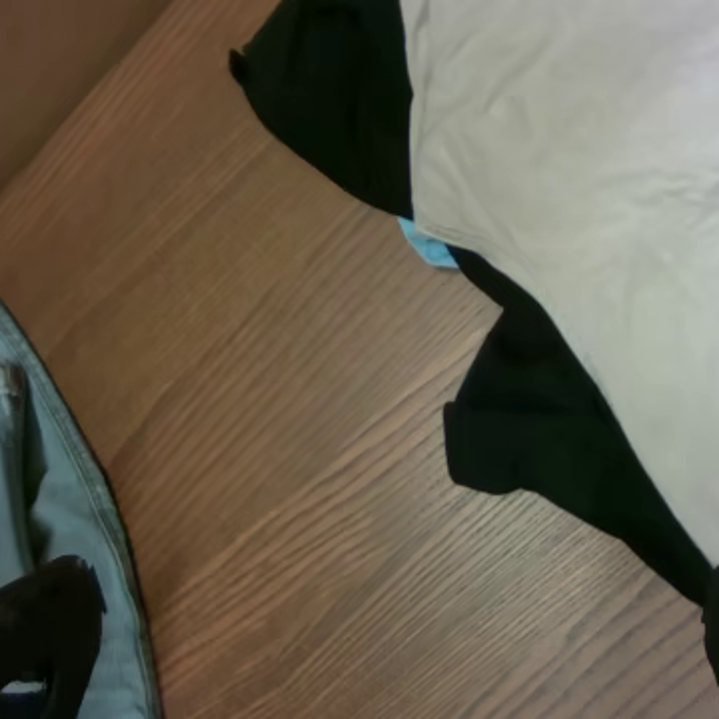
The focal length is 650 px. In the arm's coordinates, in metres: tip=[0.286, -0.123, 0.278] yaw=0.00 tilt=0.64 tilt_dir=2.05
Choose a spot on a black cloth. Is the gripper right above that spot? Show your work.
Black cloth: pixel (534, 438)
Where the gripper would land: (563, 484)
Offset right in the image ≈ -0.014 m
Offset up in the image ≈ 0.024 m
Image right, in the arm's axes = (cos(yaw), sin(yaw)) = (cos(0.00), sin(0.00)) = (1.000, 0.000)
Image up, in the arm's axes = (-sin(yaw), cos(yaw)) = (0.000, 1.000)
Move = offset right × image right + offset up × image up = -0.014 × (1.000, 0.000) + 0.024 × (0.000, 1.000) = (-0.014, 0.024) m
Goal = tip + move = (0.286, -0.123) + (-0.014, 0.024) = (0.272, -0.099) m
Distance to move = √((-0.014)² + 0.024²) = 0.028 m
Lined up (within 0.02 m)? 0.028 ≥ 0.02, so no
